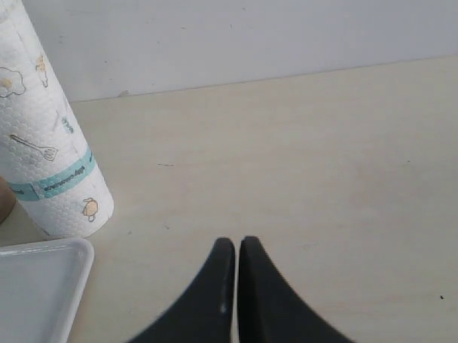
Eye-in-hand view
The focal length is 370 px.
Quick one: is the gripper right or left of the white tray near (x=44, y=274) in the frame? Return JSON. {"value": "right"}
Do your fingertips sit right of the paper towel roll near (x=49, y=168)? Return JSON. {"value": true}
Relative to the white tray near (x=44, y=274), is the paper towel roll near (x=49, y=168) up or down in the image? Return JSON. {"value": "up"}
